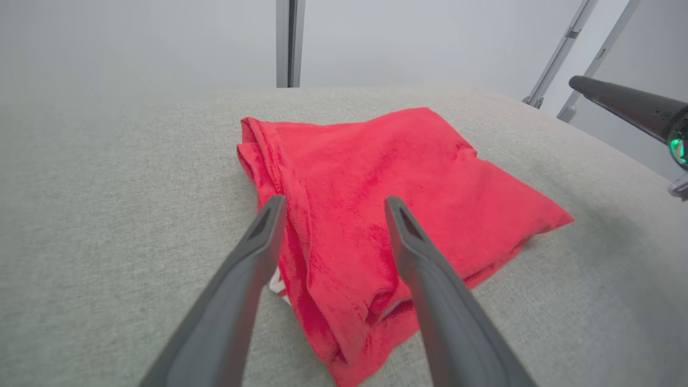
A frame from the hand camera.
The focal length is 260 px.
Q1. Which of these is closer to the viewer: the point at (626, 323) or the point at (549, 367)?
A1. point at (549, 367)

Q2. depth of the garment at (351, 208)
Give it in centimetres.
A2. 16.9

Q3. Of the point at (244, 58) and the point at (215, 195), which sits deeper in the scene?
A3. point at (244, 58)

Q4. Can you estimate how far the point at (360, 373) is from the garment at (351, 208), in centimetres?
A4. 8.8

Q5. What is the distance between the camera and the point at (303, 43), in centimetres?
A5. 64.9

Q6. From the point at (281, 104), how far is the point at (626, 323), in centimetres?
A6. 38.6

Q7. Is the gap between the camera and the point at (281, 104) smaller than 14 cm?
A7. nope

Q8. Looking at this photo, what's the depth of the point at (360, 373), in centimetres?
A8. 11.4

